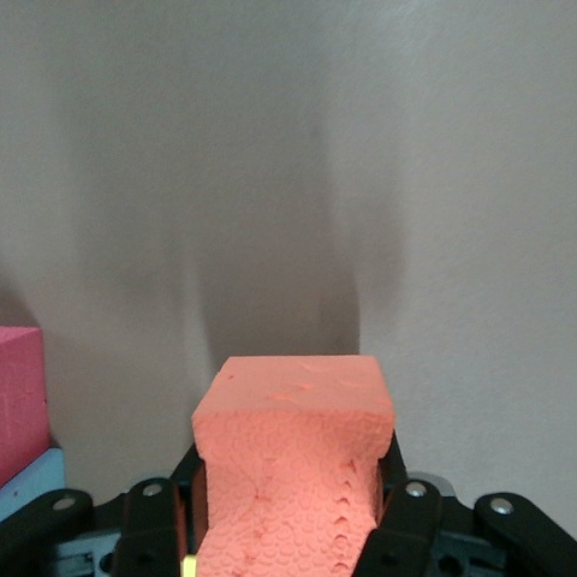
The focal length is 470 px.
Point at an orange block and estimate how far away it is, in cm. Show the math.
Position in the image: (292, 410)
Opposite edges: (206, 466), (378, 466)
Apparent span = 378 - 206 = 172 px
True span ≈ 5.0 cm
Distance from the camera = focal length * true span / apparent span = 470 * 5.0 / 172 = 13.7 cm
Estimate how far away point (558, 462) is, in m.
0.22
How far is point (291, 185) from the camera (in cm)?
20.1
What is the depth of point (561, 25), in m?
0.19
